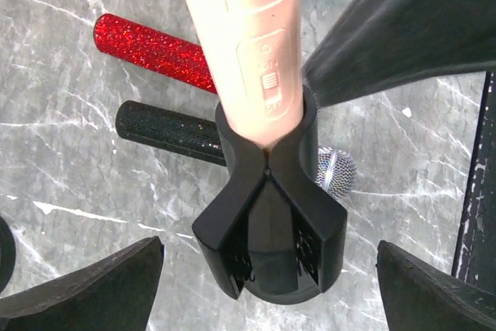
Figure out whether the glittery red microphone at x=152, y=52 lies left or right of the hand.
Left
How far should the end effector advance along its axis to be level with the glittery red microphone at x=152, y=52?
~26.3 cm
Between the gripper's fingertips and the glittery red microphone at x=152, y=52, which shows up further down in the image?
The gripper's fingertips
